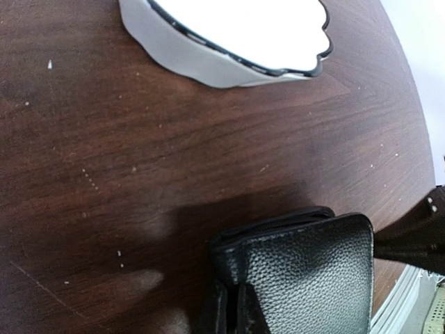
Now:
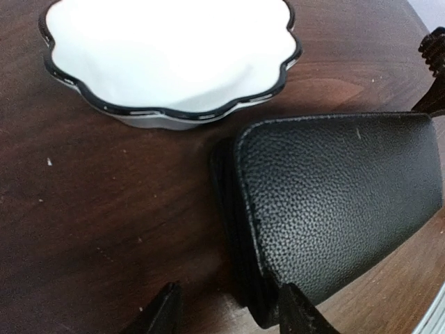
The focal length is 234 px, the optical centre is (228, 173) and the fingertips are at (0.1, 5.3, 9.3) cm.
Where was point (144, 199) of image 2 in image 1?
[148, 126]
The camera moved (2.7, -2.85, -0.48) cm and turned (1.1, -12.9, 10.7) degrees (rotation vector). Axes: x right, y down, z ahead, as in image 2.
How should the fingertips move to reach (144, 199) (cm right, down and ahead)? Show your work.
In image 1: (148, 126)
Lens distortion: small
Without the rotation = (148, 126) rotated by (-1.1, 12.9, -10.7) degrees = (197, 143)
Parallax in y = 143 - 199 = -56 px
Pixels from centre = 143 - 173 = -30 px
Depth = (focal length * move down - pixels from centre * move ahead) / parallax = (234 * (-2.85) - (-30) * (-0.48)) / (-56) = (-666.9 - 14.4) / (-56) = -681.3 / (-56) = 12.2 cm
Right of the camera ~ -4.6 cm
Down from the camera ~ 1.4 cm
From the fingertips = (right, down, depth) - fingertips = (-4.6, 1.4, 12.2) - (0.1, 5.3, 9.3) = (-4.7, -3.9, 2.9) cm
Is that point where the fingertips would close? no
